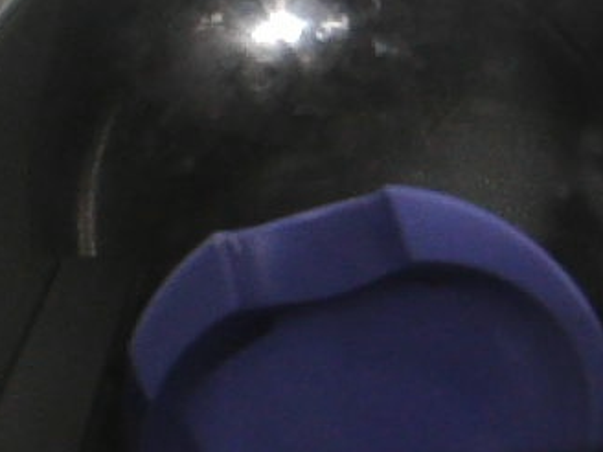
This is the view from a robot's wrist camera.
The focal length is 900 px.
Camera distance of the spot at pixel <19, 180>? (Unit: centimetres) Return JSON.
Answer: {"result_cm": 16.1}
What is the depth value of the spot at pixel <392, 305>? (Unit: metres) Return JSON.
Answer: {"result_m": 0.101}
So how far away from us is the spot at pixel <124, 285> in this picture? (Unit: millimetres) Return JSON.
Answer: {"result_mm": 102}
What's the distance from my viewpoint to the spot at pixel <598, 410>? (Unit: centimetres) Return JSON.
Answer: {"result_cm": 9.9}
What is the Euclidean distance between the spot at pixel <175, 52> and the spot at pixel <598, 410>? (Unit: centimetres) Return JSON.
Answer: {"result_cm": 8.8}
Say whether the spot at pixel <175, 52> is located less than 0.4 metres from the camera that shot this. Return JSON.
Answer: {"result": true}
